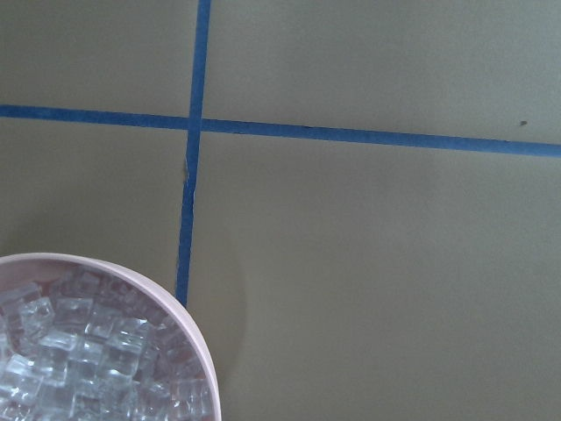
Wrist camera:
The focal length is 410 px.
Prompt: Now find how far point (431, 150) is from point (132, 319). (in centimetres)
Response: 25.6 cm

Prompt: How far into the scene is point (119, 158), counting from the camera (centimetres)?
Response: 32.4 cm

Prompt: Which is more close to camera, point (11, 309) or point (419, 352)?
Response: point (11, 309)

